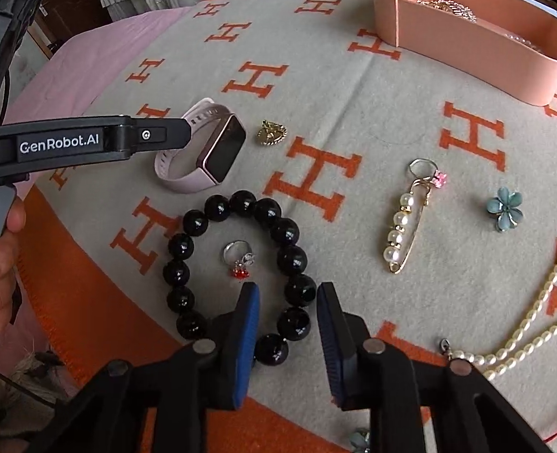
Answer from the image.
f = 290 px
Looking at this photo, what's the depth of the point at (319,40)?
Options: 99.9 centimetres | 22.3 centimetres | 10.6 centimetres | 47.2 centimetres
22.3 centimetres
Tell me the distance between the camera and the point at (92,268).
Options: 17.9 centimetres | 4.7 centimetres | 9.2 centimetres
17.9 centimetres
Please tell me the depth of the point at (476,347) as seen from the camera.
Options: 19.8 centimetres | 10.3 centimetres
10.3 centimetres
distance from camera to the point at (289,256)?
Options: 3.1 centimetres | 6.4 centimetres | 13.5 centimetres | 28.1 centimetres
13.5 centimetres
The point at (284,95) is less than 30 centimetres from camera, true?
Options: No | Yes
Yes
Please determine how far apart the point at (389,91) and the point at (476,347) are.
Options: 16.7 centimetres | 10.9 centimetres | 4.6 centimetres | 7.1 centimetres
16.7 centimetres
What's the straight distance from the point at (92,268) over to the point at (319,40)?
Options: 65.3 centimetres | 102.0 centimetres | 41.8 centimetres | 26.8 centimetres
26.8 centimetres
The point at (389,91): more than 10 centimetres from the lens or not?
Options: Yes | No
Yes
